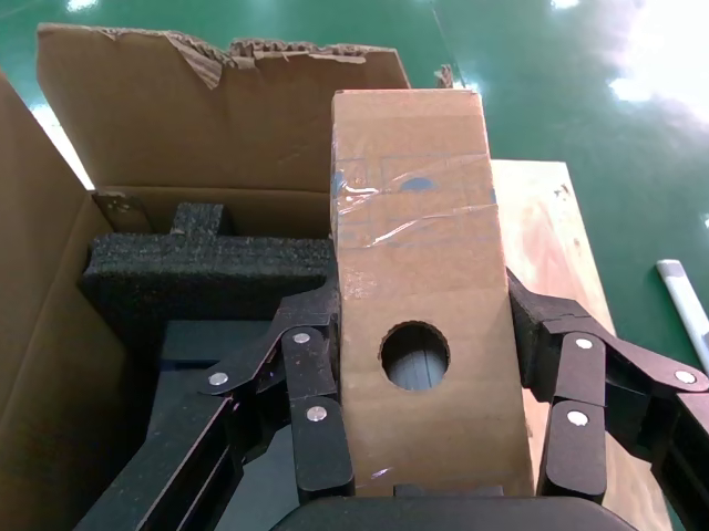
[request] Work out how far the spot at (700, 353) is from the camera's viewpoint. Use a full sentence.
[reply] The z-distance from the camera to the spot at (700, 353) is 1.25 meters.
[request] The spot at (53, 471) and the spot at (651, 76): which of them is farther from the lens? Use a full sentence.
[reply] Of the spot at (53, 471) and the spot at (651, 76), the camera is farther from the spot at (651, 76).
[request] Please tell me the depth of the spot at (122, 126) as seen from the camera. Use a full sentence.
[reply] Looking through the camera, the spot at (122, 126) is about 0.38 meters away.
[request] How far away from the viewer does the spot at (109, 385) sit? Use a full sentence.
[reply] Along the camera's viewing axis, the spot at (109, 385) is 0.46 meters out.
